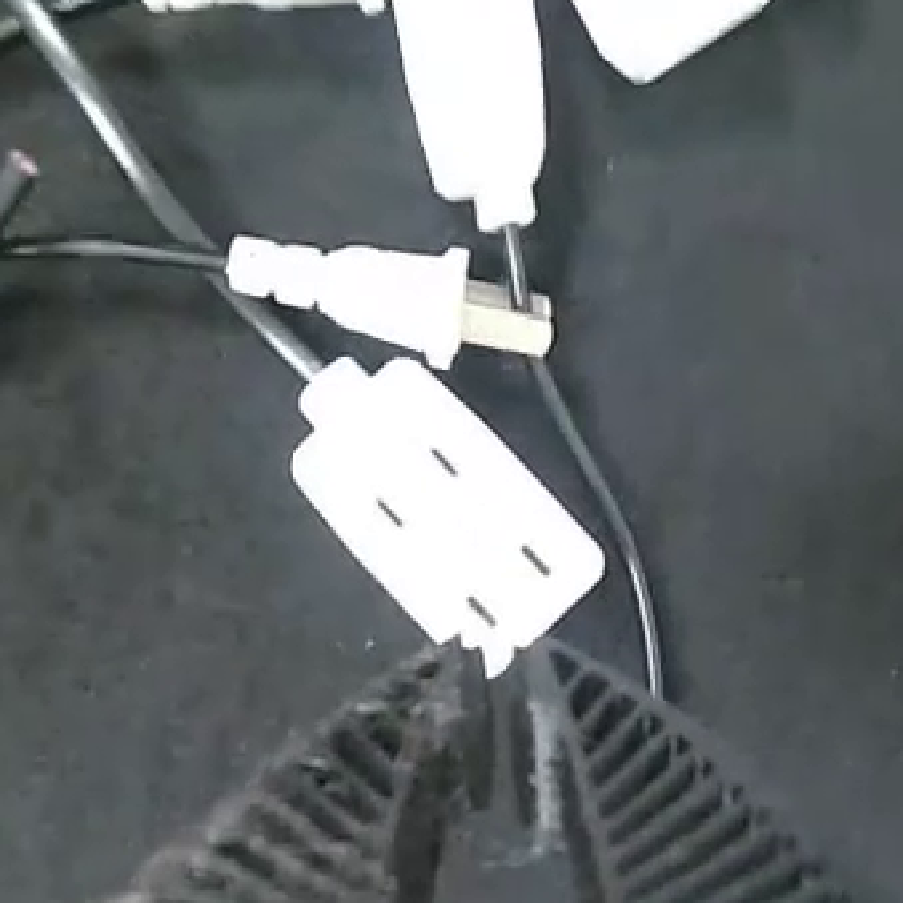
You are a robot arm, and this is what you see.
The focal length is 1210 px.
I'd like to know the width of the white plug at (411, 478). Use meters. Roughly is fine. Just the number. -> 0.03
